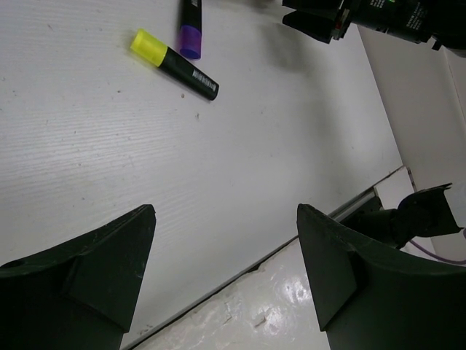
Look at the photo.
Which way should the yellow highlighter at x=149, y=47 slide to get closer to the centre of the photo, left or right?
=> right
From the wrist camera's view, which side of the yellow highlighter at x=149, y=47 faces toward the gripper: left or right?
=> right
